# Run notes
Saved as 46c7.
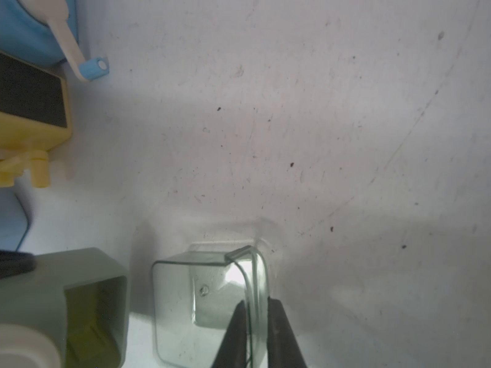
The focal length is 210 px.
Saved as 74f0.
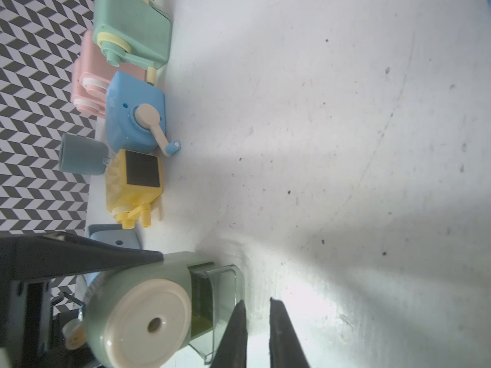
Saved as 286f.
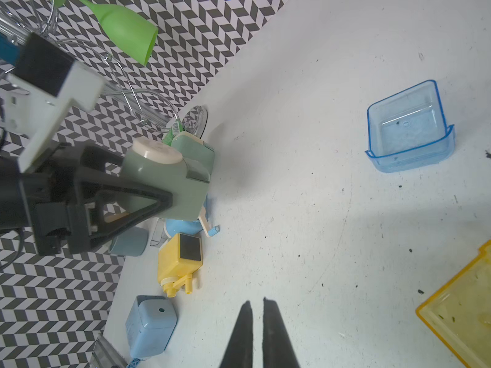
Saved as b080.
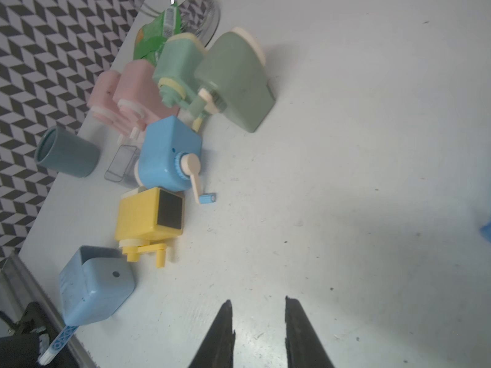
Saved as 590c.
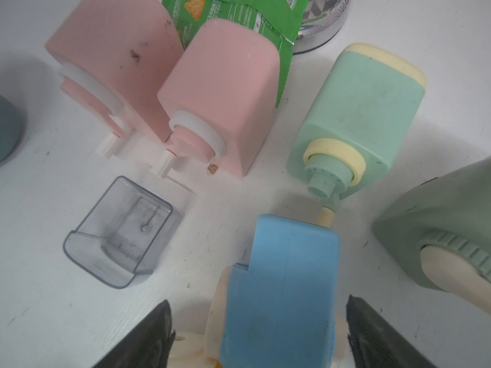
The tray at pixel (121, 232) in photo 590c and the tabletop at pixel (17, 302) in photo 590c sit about 0.087 m from each other.
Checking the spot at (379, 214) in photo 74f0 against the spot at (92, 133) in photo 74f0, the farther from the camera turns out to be the spot at (92, 133) in photo 74f0.
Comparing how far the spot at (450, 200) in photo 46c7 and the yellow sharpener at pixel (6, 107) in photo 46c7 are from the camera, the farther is the yellow sharpener at pixel (6, 107) in photo 46c7.
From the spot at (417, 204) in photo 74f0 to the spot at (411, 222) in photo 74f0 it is 0.008 m.
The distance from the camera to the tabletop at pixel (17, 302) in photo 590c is 0.149 m.
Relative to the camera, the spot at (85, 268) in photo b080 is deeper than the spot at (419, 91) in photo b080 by 0.040 m.
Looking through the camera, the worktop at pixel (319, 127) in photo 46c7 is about 0.106 m away.
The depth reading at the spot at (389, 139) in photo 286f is 0.192 m.
